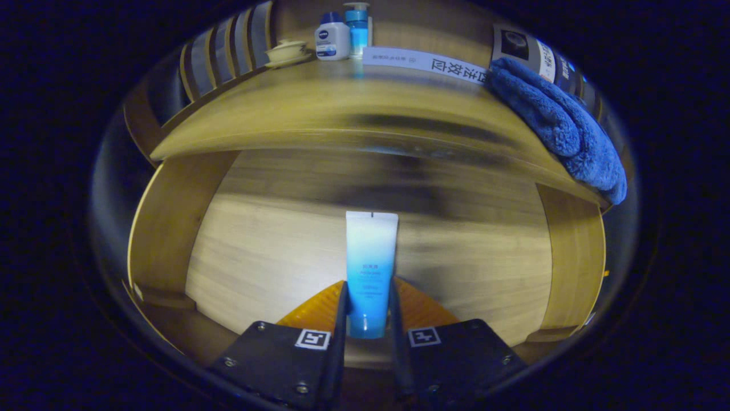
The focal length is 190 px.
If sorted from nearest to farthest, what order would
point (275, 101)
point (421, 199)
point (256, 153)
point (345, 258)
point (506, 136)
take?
point (506, 136) < point (275, 101) < point (345, 258) < point (421, 199) < point (256, 153)

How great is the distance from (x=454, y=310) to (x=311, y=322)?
13.5 centimetres

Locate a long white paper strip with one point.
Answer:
(425,61)

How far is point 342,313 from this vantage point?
0.094 meters

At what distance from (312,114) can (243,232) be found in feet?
0.558

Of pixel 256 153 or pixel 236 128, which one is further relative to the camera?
pixel 256 153

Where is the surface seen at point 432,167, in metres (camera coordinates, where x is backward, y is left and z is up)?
(-0.214, -0.076, 0.064)

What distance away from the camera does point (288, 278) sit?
0.520 feet

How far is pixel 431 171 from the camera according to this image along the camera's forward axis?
0.211 m

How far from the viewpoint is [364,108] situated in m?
0.094

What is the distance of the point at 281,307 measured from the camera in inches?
5.66

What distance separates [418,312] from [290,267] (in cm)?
12.9

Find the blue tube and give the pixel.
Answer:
(370, 268)

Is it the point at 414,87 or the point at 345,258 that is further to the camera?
the point at 345,258

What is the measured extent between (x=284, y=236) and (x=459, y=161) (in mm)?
174

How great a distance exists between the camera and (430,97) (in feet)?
0.349

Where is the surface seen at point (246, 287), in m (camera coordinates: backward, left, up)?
(-0.151, 0.131, -0.091)

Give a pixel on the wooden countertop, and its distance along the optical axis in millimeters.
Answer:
[319,108], 96 millimeters

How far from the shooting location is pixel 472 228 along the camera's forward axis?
0.178 m

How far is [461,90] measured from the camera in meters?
0.124

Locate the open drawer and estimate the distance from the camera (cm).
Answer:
(257, 250), 17.1 cm
